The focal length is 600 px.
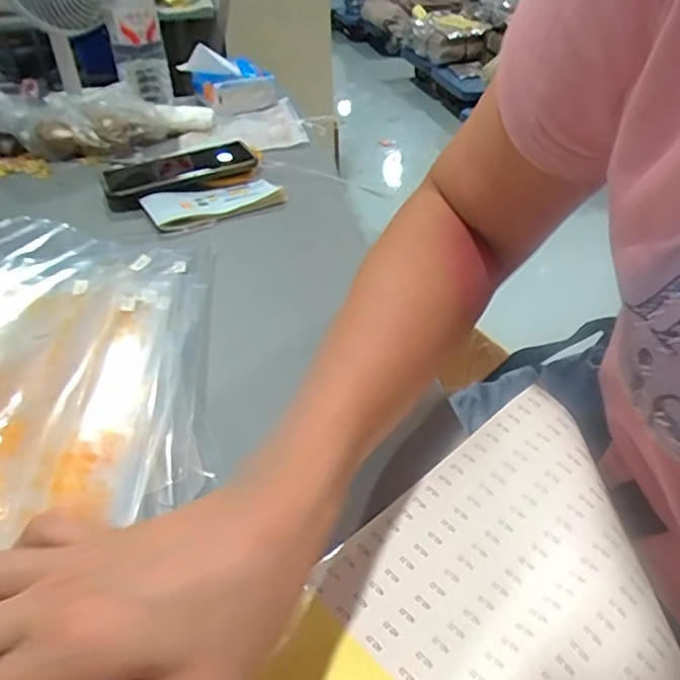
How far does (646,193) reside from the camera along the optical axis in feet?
0.74

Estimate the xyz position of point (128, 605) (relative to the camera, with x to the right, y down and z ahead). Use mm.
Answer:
(-69, 87, 195)

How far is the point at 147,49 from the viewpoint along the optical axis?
0.85 meters

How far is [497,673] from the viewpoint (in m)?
0.24

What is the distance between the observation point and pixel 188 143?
761mm

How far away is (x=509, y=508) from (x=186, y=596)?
17.4 cm

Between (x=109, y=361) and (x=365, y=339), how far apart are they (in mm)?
212

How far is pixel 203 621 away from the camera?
196 millimetres

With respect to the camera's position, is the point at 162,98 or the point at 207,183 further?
the point at 162,98

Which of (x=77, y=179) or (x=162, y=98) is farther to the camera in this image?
(x=162, y=98)

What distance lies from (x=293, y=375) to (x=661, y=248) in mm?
265

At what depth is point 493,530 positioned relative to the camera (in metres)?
0.30

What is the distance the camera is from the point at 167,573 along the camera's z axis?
0.665 feet

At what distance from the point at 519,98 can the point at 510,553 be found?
0.21 metres

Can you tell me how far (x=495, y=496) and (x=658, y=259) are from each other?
0.15 meters

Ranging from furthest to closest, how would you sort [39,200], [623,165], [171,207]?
1. [39,200]
2. [171,207]
3. [623,165]

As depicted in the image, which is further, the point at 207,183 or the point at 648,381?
the point at 207,183

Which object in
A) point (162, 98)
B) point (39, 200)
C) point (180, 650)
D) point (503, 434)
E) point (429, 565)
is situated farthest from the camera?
point (162, 98)

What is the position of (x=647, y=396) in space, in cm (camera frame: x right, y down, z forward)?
(12.6, 2.3, 24.4)

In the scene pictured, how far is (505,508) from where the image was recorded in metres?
0.31

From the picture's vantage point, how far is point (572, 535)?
28.9 centimetres

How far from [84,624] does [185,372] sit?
228 mm

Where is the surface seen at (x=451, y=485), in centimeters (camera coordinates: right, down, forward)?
(6.0, 7.8, 32.1)
